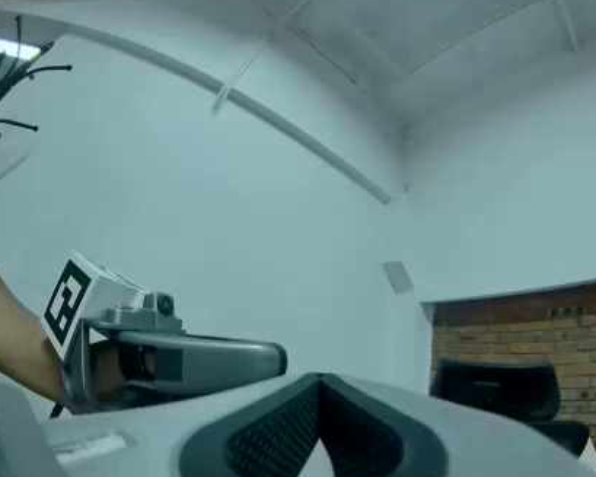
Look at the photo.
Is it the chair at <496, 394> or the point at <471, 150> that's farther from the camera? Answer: point at <471, 150>
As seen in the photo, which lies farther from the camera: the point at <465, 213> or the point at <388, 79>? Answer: point at <388, 79>
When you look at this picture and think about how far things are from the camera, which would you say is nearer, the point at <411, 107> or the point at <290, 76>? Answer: point at <290, 76>
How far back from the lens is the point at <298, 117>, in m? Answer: 1.26
